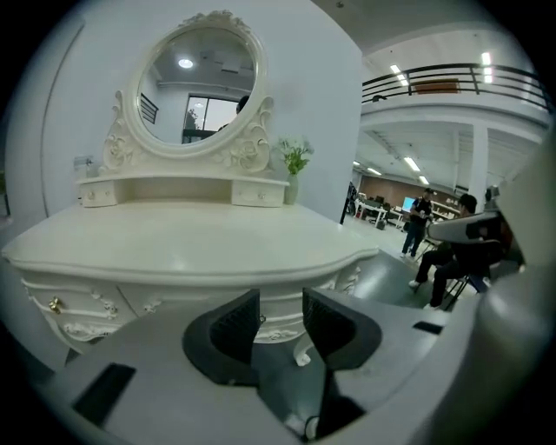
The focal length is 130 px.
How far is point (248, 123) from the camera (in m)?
0.395
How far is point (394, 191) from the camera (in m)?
3.908
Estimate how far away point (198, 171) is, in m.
0.389
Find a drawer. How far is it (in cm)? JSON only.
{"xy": [246, 194], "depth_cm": 38.3}
